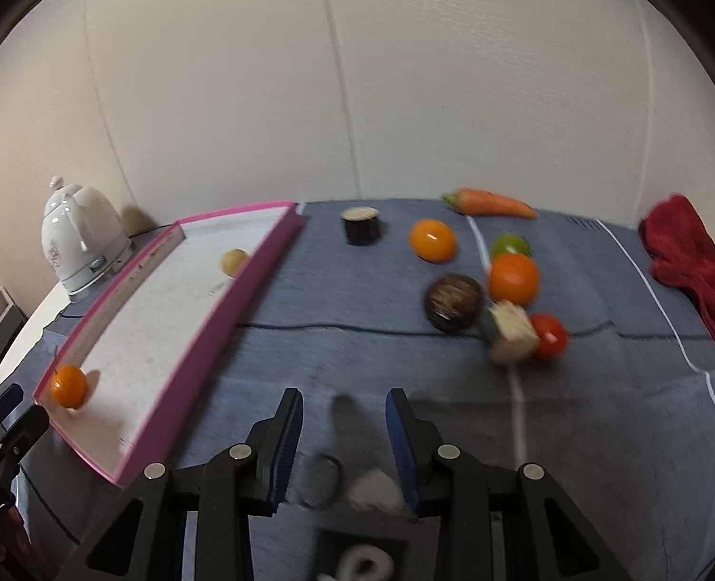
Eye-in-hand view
how far away is the point at (496, 479) from the camera in this shot
In centimeters, please.
6.3 cm
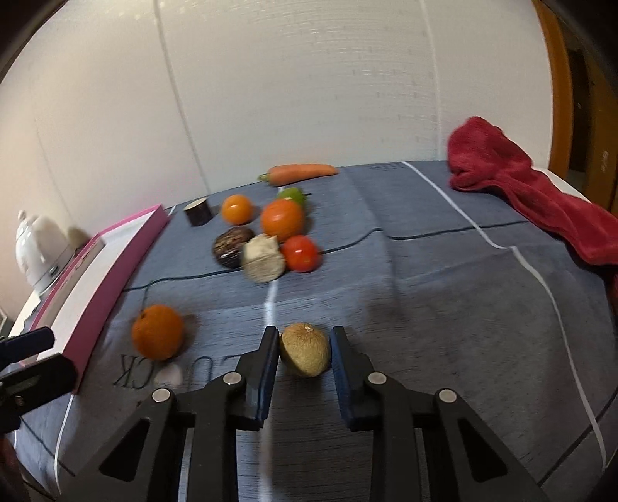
how far away is the point at (427, 149) from the camera in this shot
In centimeters, please.
31.7 cm
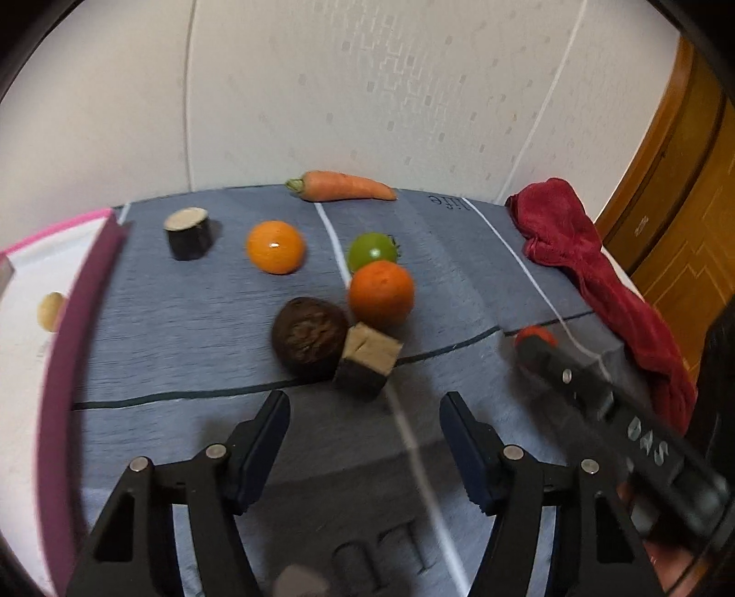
how far away is the point at (459, 493) from the camera in this shot
In centimeters, please.
11.8 cm
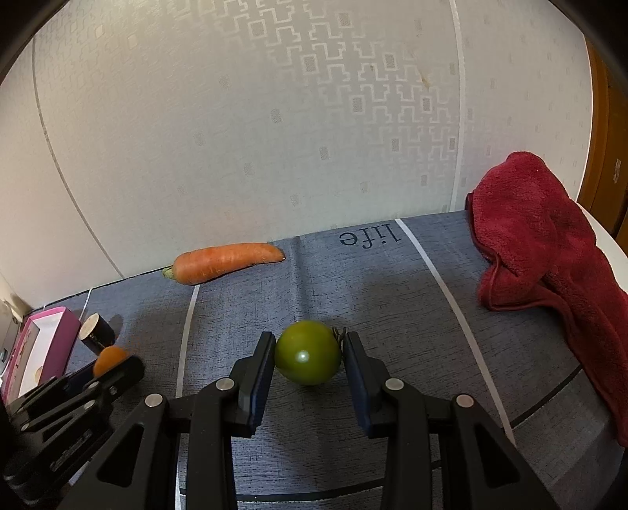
how far away is the point at (343, 326) from the camera in this shot
In centimeters, please.
15.1 cm
